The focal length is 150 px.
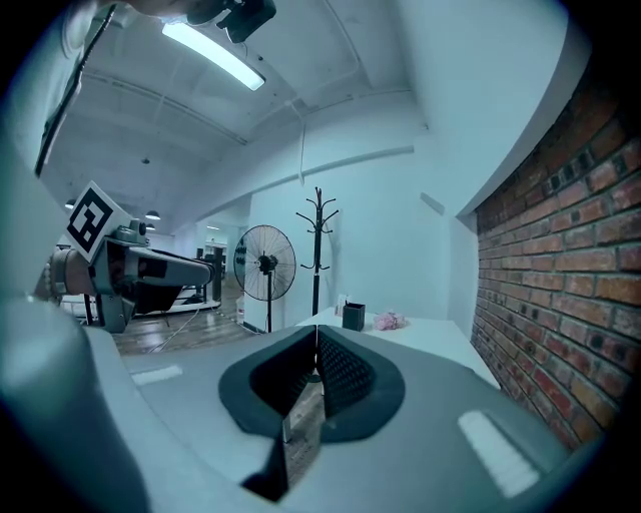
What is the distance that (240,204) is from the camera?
2594 mm

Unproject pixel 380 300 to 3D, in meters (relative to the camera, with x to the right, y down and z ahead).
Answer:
(0.523, 0.411, 1.171)

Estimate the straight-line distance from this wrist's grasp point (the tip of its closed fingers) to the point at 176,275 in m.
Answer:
0.158

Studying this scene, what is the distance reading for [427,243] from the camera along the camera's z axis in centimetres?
102.7

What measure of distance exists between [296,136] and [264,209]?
1.119 m

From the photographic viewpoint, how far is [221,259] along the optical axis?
9.321 feet

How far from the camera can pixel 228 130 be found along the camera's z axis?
2.033 m

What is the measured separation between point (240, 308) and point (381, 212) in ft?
7.606

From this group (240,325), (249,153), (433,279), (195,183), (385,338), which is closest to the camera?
(385,338)

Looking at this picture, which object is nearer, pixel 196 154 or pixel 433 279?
pixel 433 279

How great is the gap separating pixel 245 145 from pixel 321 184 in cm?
217.9

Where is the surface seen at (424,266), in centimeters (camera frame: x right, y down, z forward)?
(82.8, 11.9, 102.5)

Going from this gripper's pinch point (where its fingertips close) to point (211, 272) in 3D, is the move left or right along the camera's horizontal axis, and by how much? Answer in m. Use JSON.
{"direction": "left", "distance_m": 0.133}

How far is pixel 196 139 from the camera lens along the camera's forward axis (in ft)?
6.888

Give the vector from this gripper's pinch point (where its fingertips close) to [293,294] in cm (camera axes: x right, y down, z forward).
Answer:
(-24.8, 42.3, 150.3)

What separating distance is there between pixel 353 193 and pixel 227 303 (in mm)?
3319

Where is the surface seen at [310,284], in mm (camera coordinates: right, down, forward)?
(-63, 339, 1512)

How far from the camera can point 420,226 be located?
1064 mm

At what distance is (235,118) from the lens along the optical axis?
181.3cm

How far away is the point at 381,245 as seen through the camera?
1.212m

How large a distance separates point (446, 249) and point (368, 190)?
82.6 cm

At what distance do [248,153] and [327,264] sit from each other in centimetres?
250.5

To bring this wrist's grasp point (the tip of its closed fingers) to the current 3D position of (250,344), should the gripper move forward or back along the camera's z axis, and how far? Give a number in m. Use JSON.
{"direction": "back", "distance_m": 0.034}

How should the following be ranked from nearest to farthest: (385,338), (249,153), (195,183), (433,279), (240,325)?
(385,338), (433,279), (240,325), (249,153), (195,183)

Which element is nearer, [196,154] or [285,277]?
[285,277]

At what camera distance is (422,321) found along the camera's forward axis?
0.700m
